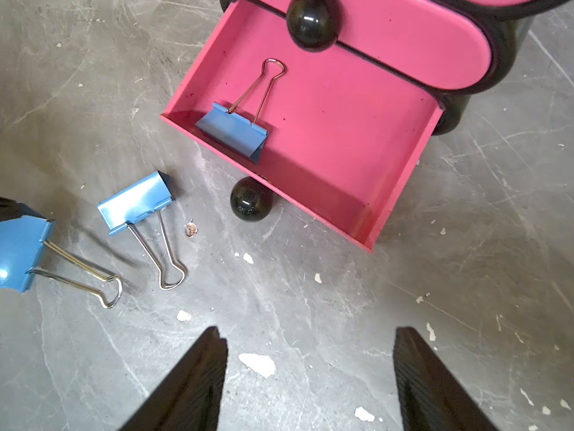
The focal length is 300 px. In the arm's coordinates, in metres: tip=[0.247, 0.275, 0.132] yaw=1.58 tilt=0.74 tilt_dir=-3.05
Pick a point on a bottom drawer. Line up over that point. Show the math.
Bottom drawer: at (350, 121)
Spot straight below the gripper: (317, 297)
Gap right in the picture ≈ 0.026 m
Gap up in the picture ≈ 0.123 m
Picture right, in the arm's axes = (cos(yaw), sin(yaw)) = (cos(1.58), sin(1.58)) = (-0.009, 1.000)
Picture up, in the arm's axes = (-sin(yaw), cos(yaw)) = (-1.000, -0.009)
Move = gap right × picture right + gap up × picture up = 0.026 × (-0.009, 1.000) + 0.123 × (-1.000, -0.009) = (-0.123, 0.025) m
Goal = tip + move = (0.247, 0.275) + (-0.123, 0.025) = (0.124, 0.300) m
Length of the move = √((-0.123)² + 0.025²) = 0.126 m
Already lined up (within 0.02 m)? 0.126 ≥ 0.02, so no
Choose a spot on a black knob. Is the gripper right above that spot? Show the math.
Black knob: at (314, 11)
Spot straight below the gripper: (317, 297)
Gap right in the picture ≈ 0.001 m
Gap up in the picture ≈ 0.138 m
Picture right, in the arm's axes = (cos(yaw), sin(yaw)) = (cos(1.58), sin(1.58)) = (-0.009, 1.000)
Picture up, in the arm's axes = (-sin(yaw), cos(yaw)) = (-1.000, -0.009)
Move = gap right × picture right + gap up × picture up = 0.001 × (-0.009, 1.000) + 0.138 × (-1.000, -0.009) = (-0.138, 0.000) m
Goal = tip + move = (0.247, 0.275) + (-0.138, 0.000) = (0.109, 0.275) m
Length of the move = √((-0.138)² + 0.000²) = 0.138 m
Lined up (within 0.02 m)? 0.138 ≥ 0.02, so no
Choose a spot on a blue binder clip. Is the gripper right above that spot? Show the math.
Blue binder clip: at (147, 196)
Spot straight below the gripper: (317, 297)
Gap right in the picture ≈ -0.127 m
Gap up in the picture ≈ 0.065 m
Picture right, in the arm's axes = (cos(yaw), sin(yaw)) = (cos(1.58), sin(1.58)) = (-0.009, 1.000)
Picture up, in the arm's axes = (-sin(yaw), cos(yaw)) = (-1.000, -0.009)
Move = gap right × picture right + gap up × picture up = -0.127 × (-0.009, 1.000) + 0.065 × (-1.000, -0.009) = (-0.064, -0.128) m
Goal = tip + move = (0.247, 0.275) + (-0.064, -0.128) = (0.183, 0.147) m
Length of the move = √((-0.064)² + (-0.128)²) = 0.143 m
Lined up (within 0.02 m)? 0.143 ≥ 0.02, so no
